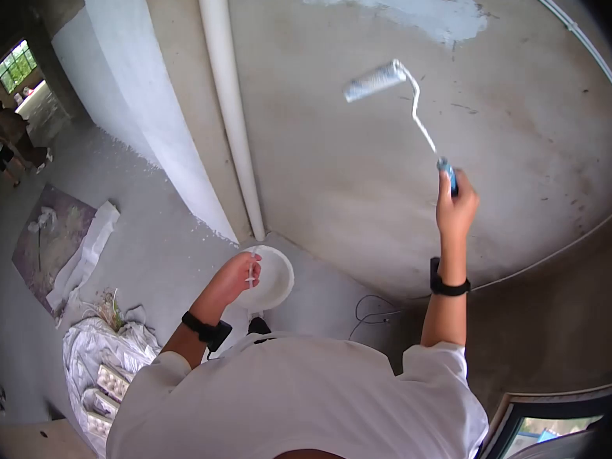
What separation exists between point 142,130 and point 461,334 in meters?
1.365

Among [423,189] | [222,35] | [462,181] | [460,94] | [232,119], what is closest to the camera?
[462,181]

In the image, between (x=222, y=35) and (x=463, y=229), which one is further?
(x=222, y=35)

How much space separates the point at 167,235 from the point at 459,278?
1.746 meters

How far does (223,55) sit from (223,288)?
0.610 m

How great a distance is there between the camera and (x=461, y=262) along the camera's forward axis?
1.224 feet

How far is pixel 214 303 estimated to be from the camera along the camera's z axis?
15.99 inches

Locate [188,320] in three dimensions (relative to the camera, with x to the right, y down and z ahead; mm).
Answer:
(-215, 171, 384)

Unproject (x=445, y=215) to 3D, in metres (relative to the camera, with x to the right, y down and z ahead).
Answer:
(0.238, -0.023, 0.361)

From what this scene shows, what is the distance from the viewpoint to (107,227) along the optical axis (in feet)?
4.584

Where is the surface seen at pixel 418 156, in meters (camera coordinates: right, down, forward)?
(0.300, -0.188, 0.564)

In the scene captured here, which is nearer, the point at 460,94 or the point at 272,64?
the point at 460,94

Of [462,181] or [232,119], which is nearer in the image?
[462,181]

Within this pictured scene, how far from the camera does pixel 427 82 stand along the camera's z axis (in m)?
0.405

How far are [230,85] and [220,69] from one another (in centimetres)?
6.5

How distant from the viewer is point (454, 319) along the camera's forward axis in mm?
376

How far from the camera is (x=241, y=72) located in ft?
1.909

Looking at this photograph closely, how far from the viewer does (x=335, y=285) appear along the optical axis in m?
1.580

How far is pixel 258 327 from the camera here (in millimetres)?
1273

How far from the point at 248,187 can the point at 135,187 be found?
4.315 feet

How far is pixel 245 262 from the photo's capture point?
0.462 metres

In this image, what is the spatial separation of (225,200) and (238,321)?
0.654m

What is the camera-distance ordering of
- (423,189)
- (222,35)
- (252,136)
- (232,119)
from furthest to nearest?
(252,136) > (232,119) > (423,189) > (222,35)
